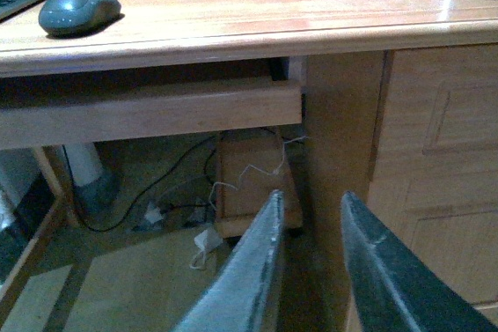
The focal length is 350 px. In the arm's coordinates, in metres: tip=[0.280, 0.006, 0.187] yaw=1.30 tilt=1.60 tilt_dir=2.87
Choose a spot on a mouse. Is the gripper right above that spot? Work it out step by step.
Mouse: pixel (74, 11)
Where the gripper would land: (309, 283)
Error right in the image ~ -0.209 m
Error up in the image ~ 0.271 m
Image right, in the arm's axes = (cos(yaw), sin(yaw)) = (cos(1.30), sin(1.30)) = (0.267, 0.964)
Image up, in the arm's axes = (-sin(yaw), cos(yaw)) = (-0.964, 0.267)
Move = error right * image right + error up * image up = -0.209 * (0.267, 0.964) + 0.271 * (-0.964, 0.267) = (-0.317, -0.129) m
Goal = tip + move = (0.280, 0.006) + (-0.317, -0.129) = (-0.037, -0.123) m
Distance to move = sqrt((-0.317)**2 + (-0.129)**2) = 0.342 m
Lined up (within 0.02 m)? 0.342 >= 0.02, so no
